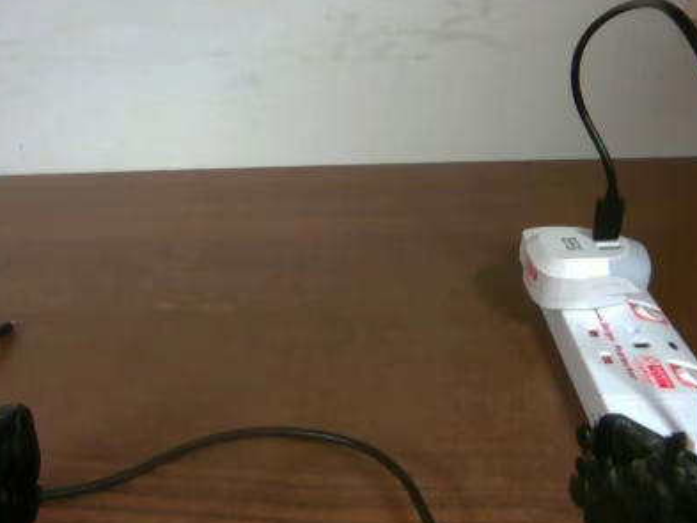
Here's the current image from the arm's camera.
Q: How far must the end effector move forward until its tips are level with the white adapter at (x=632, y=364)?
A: 18.0 cm
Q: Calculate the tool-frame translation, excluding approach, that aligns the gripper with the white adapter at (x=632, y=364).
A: Right 16.9 cm, down 12.5 cm
